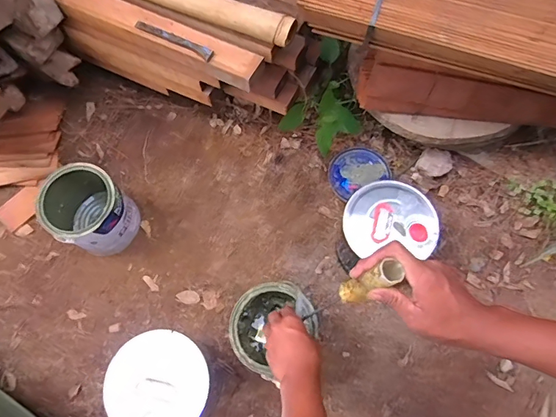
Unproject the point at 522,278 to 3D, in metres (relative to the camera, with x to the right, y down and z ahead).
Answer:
(0.581, 0.164, 1.073)

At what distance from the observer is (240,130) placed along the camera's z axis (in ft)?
3.76

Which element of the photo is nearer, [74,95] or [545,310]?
[545,310]

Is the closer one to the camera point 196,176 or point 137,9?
point 137,9

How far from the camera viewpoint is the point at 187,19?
91.7 cm

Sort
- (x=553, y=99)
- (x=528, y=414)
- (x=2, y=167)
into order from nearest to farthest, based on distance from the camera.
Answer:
(x=553, y=99)
(x=528, y=414)
(x=2, y=167)

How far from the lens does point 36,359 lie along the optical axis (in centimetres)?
97.3

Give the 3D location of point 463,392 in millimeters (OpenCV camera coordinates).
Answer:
(403, 400, 993)

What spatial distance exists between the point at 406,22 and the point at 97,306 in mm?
882

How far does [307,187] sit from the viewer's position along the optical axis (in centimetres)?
112.7

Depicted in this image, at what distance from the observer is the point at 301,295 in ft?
2.74

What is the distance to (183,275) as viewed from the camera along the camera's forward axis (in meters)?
1.05

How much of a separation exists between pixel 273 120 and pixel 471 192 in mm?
536

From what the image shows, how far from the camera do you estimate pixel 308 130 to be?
3.811ft

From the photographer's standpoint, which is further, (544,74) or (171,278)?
(171,278)

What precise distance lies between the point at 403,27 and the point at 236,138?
0.53 m

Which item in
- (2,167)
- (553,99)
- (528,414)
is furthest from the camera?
(2,167)

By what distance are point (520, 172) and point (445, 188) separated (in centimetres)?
18.7

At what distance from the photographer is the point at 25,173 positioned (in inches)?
44.17

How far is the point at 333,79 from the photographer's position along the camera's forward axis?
1112 millimetres

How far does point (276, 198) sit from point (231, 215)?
12.3 cm

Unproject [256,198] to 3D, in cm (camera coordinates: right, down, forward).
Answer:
(-5.7, -2.6, 111.5)

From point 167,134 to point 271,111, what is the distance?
0.932 ft
